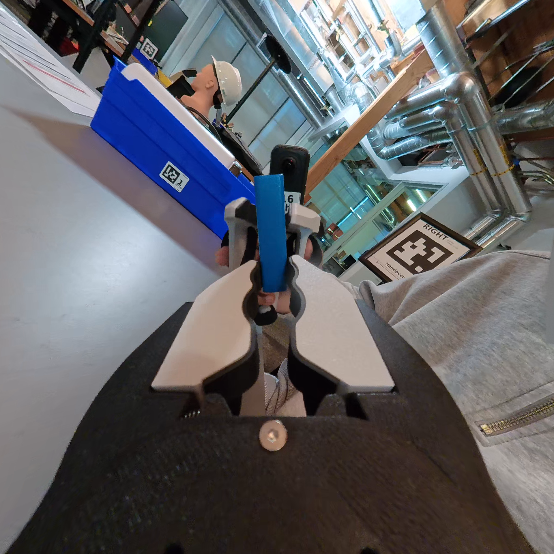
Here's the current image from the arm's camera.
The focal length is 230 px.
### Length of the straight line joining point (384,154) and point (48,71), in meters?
~4.268 m

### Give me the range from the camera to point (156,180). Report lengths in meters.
0.391 m from the camera.

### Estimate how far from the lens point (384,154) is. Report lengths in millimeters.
Looks like 3728 mm.

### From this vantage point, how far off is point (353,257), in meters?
Approximately 4.246 m.

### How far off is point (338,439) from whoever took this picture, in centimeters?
Somewhere near 4.9 cm.

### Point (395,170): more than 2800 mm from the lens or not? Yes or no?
Yes.

